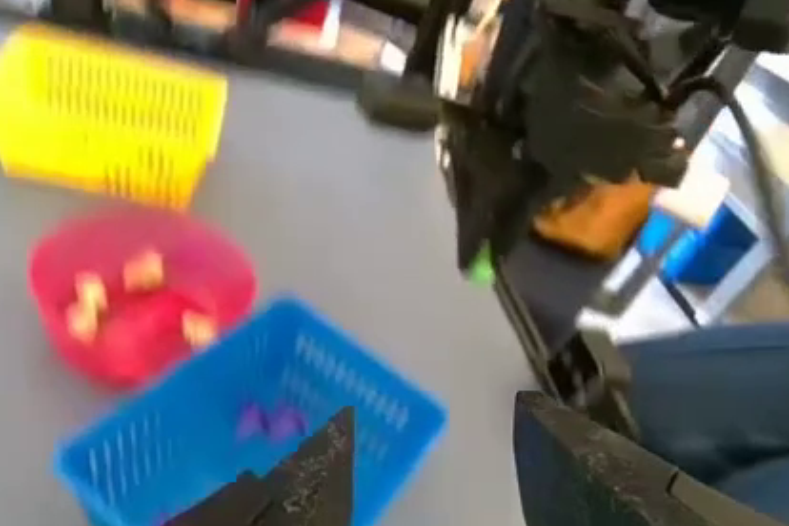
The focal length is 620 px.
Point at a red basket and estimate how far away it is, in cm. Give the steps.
Location: (202, 277)
Endpoints: (49, 337), (218, 233)
Span in pixels = √((218 - 49)² + (337 - 233)²) = 198 px
Actual span ≈ 11.8 cm
Depth = focal length × actual span / span in pixels = 620 × 11.8 / 198 = 36.9 cm
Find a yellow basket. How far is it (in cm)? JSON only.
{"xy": [101, 90], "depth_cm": 49.4}
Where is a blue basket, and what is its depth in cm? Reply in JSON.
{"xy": [161, 452], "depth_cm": 30.3}
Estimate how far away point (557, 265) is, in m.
1.228
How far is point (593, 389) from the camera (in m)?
0.405
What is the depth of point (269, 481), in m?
0.070
